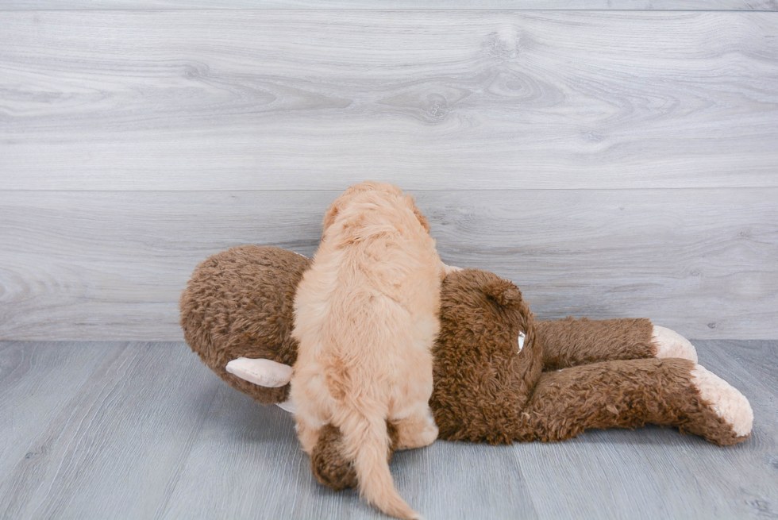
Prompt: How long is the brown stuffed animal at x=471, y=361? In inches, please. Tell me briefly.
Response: 23.6 inches.

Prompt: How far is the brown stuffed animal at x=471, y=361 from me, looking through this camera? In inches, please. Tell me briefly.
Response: Around 31.2 inches.

